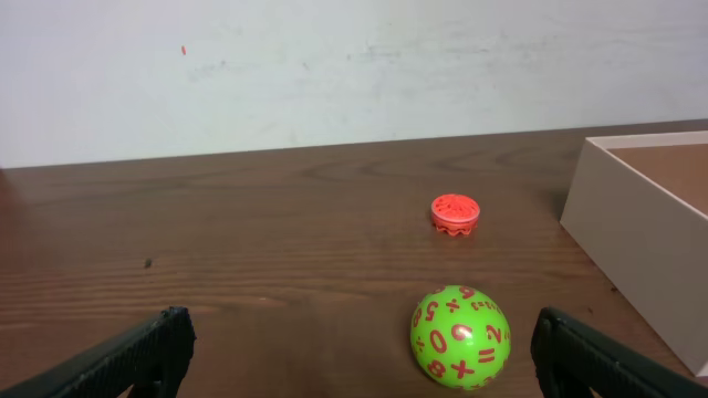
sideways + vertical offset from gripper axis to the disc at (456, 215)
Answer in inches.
right: 4.2 in, down: 4.4 in

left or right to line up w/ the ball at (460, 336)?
right

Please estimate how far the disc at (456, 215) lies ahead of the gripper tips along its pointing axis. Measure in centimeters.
26.7 cm

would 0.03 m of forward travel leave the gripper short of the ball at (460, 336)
yes

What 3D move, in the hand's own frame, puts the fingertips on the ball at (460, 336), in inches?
right: 2.4 in, down: 3.7 in, forward: 3.3 in

